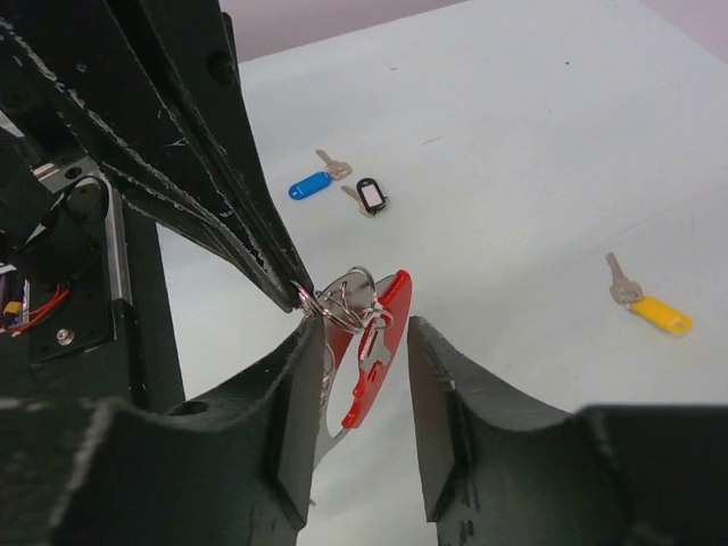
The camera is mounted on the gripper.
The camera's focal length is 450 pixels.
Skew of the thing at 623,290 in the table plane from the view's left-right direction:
62°
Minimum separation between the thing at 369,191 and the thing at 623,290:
8 inches
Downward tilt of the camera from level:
59°
